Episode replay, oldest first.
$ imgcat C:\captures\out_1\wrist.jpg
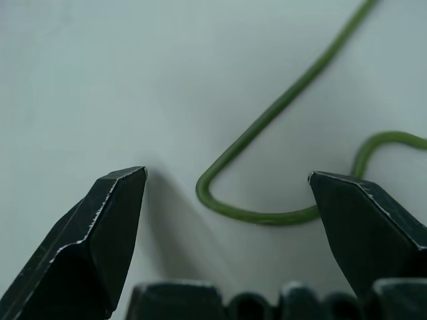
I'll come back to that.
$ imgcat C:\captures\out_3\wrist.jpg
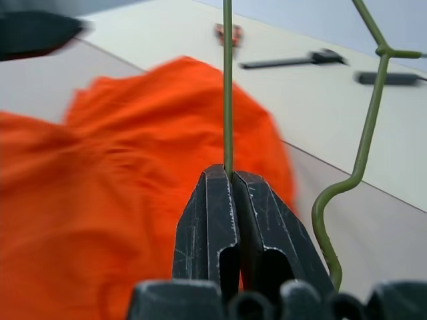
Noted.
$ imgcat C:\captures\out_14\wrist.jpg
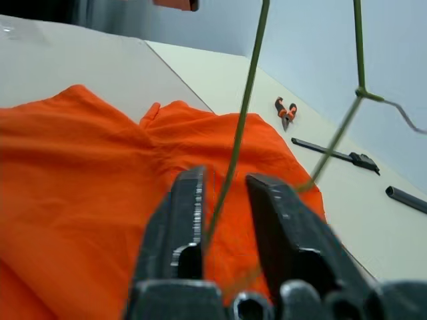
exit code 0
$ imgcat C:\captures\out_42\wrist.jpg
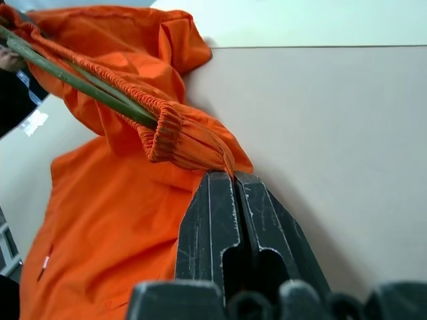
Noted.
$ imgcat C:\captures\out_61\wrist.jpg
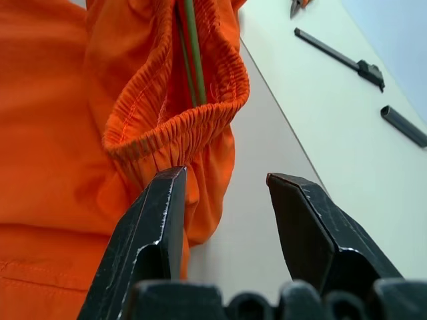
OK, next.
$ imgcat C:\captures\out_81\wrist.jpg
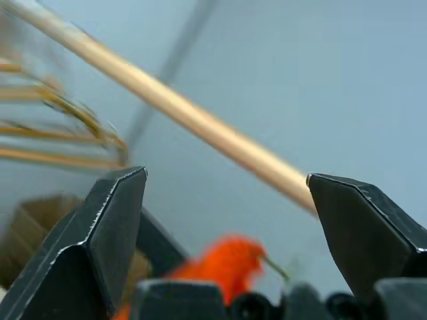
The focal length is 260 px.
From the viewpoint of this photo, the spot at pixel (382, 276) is 6.5 cm away.
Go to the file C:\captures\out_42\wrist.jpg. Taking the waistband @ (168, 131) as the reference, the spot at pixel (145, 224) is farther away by 10.7 cm.
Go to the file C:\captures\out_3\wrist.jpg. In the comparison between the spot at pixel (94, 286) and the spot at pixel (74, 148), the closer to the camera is the spot at pixel (94, 286).
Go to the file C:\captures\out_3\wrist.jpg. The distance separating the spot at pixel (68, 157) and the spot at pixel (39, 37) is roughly 13.6 cm.
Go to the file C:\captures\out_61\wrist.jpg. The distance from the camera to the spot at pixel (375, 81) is 52.7 cm.
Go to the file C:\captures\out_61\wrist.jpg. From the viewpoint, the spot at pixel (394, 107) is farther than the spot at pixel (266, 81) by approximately 16.6 cm.
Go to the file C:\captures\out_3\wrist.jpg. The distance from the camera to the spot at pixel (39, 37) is 17.0 cm.
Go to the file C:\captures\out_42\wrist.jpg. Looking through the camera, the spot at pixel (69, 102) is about 26.0 cm away.
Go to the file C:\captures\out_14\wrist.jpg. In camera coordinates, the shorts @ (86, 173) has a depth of 26.1 cm.
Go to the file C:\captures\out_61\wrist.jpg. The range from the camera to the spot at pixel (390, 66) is 55.5 cm.
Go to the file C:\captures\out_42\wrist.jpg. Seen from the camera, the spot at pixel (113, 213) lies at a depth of 23.4 cm.
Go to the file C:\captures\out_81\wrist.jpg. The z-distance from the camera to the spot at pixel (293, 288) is 6.0 cm.
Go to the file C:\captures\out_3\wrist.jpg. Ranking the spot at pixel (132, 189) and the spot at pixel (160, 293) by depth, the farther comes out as the spot at pixel (132, 189).
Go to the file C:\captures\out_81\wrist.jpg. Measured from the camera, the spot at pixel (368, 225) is 7.0 cm away.
